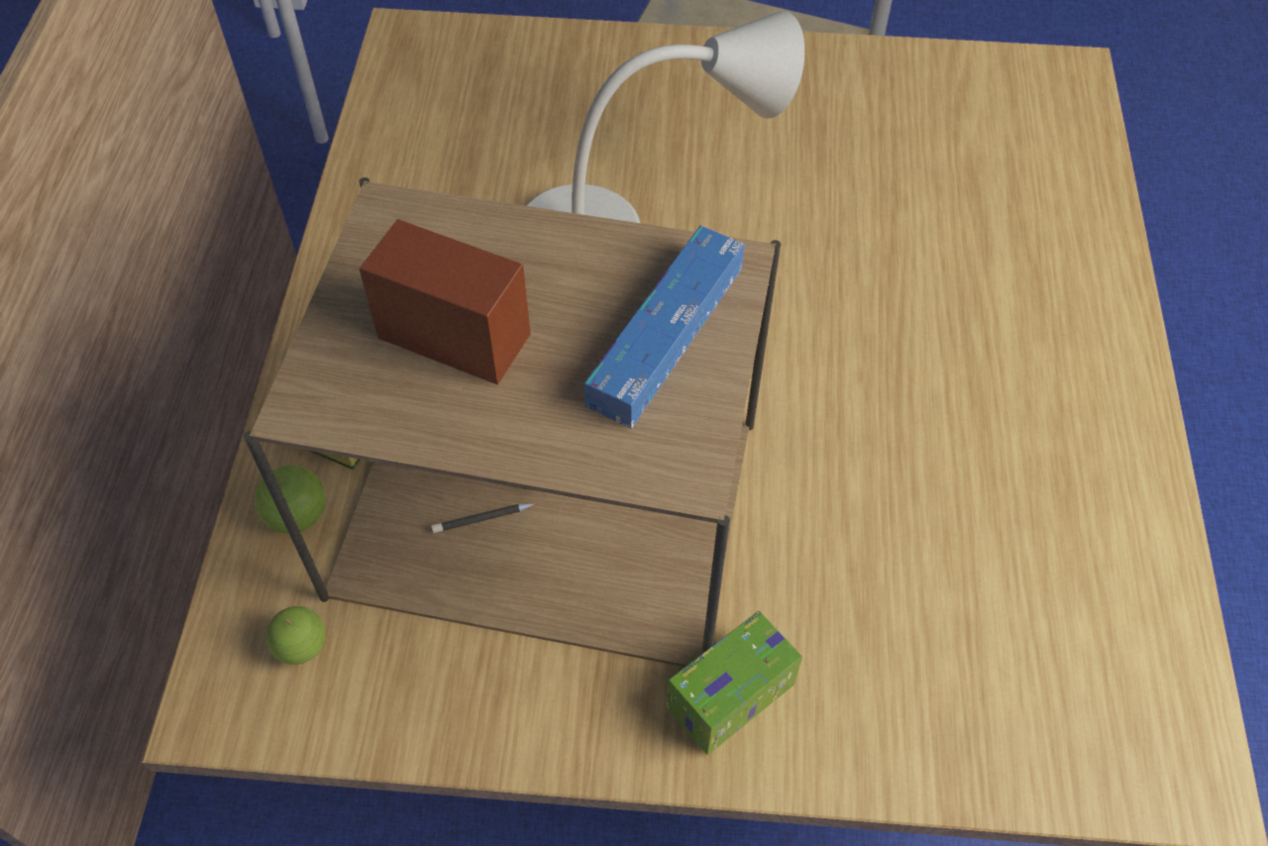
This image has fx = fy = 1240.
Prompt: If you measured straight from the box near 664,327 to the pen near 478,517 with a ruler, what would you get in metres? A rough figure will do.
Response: 0.4 m

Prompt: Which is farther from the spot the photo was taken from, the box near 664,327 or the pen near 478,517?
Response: The pen

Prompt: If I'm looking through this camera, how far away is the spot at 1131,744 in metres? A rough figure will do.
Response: 1.3 m

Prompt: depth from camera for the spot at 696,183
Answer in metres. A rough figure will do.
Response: 1.7 m

